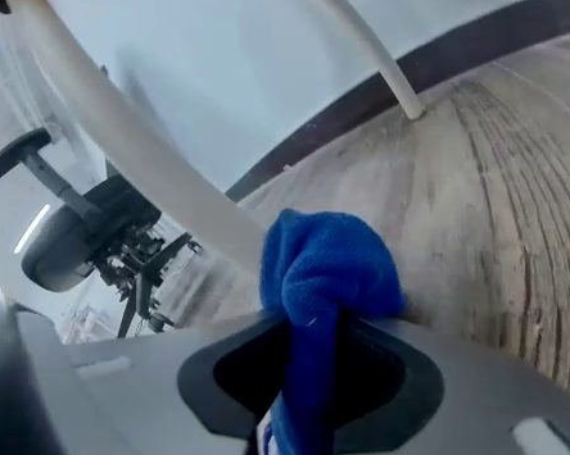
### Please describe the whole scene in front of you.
My gripper is holding a bunched-up blue cloth at the bottom of the view, over a surface with a wood-grain pattern. Pale curved legs or poles stand near a light wall with a dark strip along its base. Off to the left, a black office chair appears tilted because of the camera angle.

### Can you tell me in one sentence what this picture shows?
A blue cloth is held between the dark jaws of my gripper, above a wood-patterned surface, with a black office chair in the background.

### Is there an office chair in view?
Yes, on the left.

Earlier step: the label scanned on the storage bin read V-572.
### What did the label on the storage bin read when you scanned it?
V-572

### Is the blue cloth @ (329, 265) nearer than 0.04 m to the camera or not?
no

